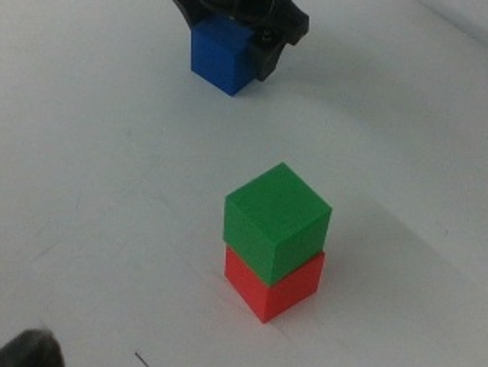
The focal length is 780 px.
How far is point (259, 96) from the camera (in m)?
0.689
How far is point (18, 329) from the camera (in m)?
0.539
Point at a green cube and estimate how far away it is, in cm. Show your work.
Pixel: (275, 211)
Edges: (240, 188), (310, 258)
Size in pixels = √((310 - 240)² + (258 - 188)²) = 99 px
Real size ≈ 6.7 cm
Distance = focal length × real size / size in pixels = 780 × 6.7 / 99 = 52.8 cm
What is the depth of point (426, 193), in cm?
64.0
